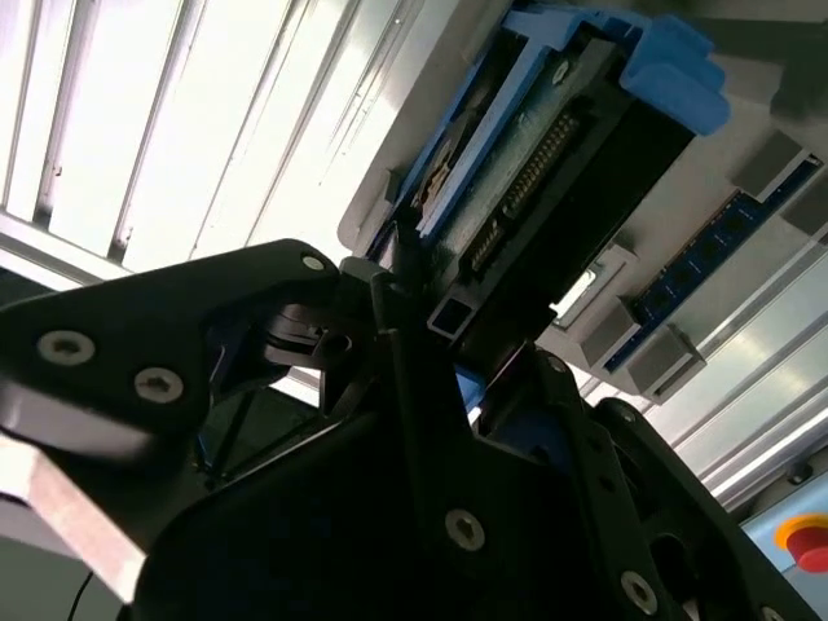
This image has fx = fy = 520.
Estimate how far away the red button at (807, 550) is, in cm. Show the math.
Actual span: about 2.6 cm
Edges: (807, 528), (807, 571)
Span in the image = 571 - 528 = 43 px
Depth = focal length * actual span / span in the image = 520 * 2.6 / 43 = 31.4 cm
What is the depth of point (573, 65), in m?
0.105
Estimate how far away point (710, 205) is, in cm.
24.6
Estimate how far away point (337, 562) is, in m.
0.061
